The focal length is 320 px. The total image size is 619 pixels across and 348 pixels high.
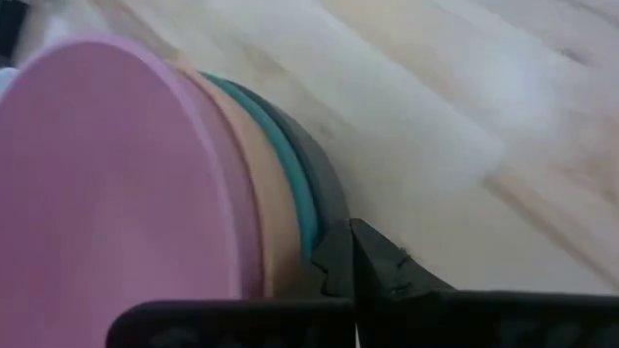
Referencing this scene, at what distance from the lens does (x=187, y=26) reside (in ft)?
0.852

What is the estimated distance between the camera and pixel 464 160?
0.158 meters

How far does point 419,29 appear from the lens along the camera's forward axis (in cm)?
16.9

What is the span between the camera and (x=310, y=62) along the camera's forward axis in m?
0.203

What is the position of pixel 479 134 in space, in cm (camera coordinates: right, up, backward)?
(8.4, 2.0, -15.5)

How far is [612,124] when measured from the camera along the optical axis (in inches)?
5.13

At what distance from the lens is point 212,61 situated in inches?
9.70

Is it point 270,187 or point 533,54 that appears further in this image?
point 533,54

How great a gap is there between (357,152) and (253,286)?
0.381 feet

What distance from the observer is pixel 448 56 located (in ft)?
0.531

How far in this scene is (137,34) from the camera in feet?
0.964

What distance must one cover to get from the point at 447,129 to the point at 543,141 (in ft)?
0.137

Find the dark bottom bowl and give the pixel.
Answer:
(324, 193)

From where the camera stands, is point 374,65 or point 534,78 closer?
point 534,78

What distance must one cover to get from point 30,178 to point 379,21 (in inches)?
7.54

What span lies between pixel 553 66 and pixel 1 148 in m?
0.247

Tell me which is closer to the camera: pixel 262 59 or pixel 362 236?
pixel 362 236

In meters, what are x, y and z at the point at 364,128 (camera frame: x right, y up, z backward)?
(0.032, 0.026, -0.185)
